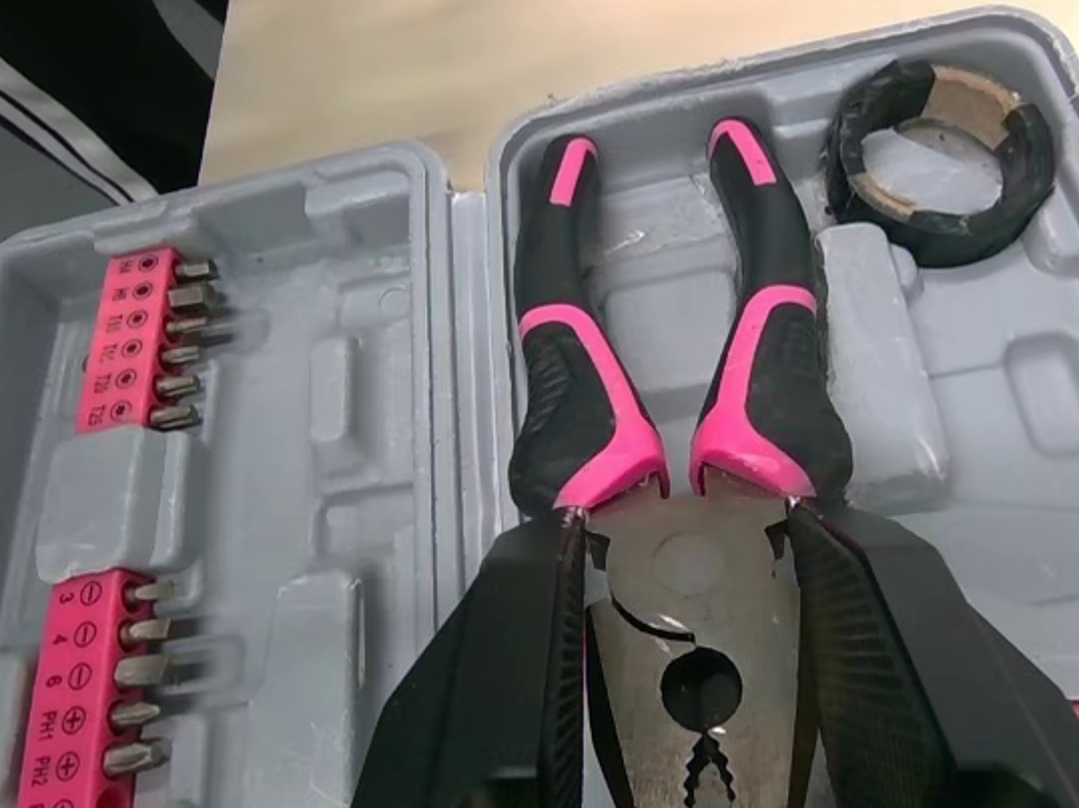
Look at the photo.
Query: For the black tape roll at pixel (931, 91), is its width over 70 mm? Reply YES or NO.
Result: NO
